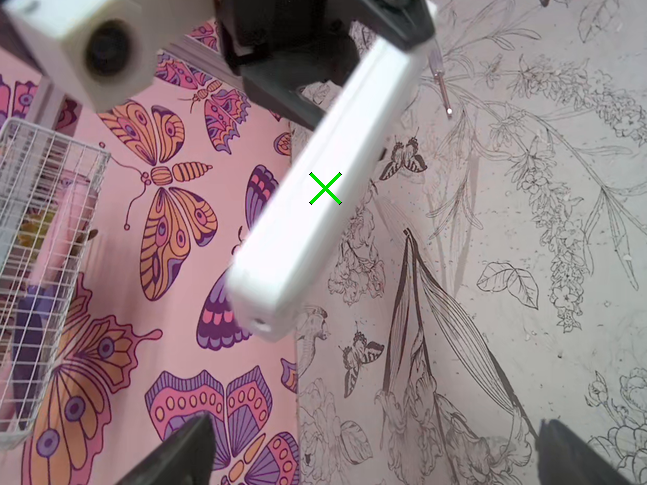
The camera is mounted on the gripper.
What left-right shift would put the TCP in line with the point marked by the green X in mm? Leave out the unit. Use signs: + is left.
11
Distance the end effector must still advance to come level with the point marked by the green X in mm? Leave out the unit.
26
